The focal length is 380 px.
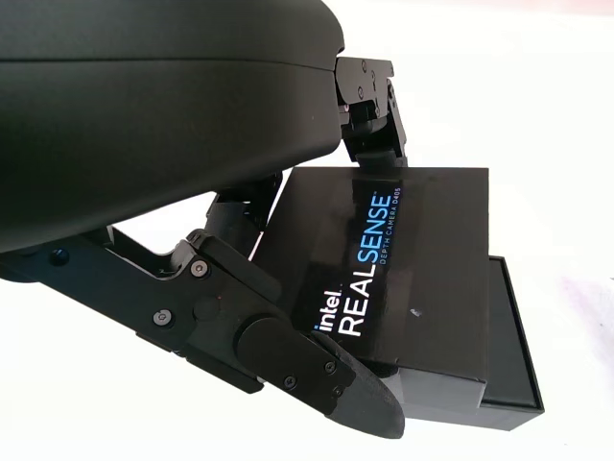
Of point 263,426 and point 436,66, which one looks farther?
point 436,66

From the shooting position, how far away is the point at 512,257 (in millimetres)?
269

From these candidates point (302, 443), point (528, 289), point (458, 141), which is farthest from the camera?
point (458, 141)

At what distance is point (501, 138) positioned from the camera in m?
0.347

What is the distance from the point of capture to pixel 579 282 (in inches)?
10.16

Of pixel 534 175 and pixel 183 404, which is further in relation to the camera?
pixel 534 175

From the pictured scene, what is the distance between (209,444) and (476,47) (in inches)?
17.67

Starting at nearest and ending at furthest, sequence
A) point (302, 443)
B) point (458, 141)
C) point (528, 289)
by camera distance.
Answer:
point (302, 443) < point (528, 289) < point (458, 141)

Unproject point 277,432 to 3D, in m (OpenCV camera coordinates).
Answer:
(-0.015, 0.103, 0.187)

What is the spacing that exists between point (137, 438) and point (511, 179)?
32.5 cm

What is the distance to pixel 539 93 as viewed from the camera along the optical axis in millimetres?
375

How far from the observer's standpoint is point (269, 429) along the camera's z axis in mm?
188

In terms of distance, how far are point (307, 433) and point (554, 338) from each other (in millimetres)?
162

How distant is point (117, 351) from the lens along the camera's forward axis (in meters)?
0.213

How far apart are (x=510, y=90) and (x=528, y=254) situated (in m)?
0.199

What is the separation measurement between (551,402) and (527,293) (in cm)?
7.1

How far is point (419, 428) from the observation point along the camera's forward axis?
19.2 cm

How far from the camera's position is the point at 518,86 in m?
0.383

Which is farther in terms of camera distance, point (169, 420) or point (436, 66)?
point (436, 66)

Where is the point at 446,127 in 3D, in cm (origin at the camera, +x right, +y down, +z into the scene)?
(13.5, -9.7, 36.2)

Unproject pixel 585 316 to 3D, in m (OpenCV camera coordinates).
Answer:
(0.180, 0.057, 0.241)

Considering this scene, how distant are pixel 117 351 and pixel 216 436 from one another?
0.076 metres

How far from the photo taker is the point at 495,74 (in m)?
0.395
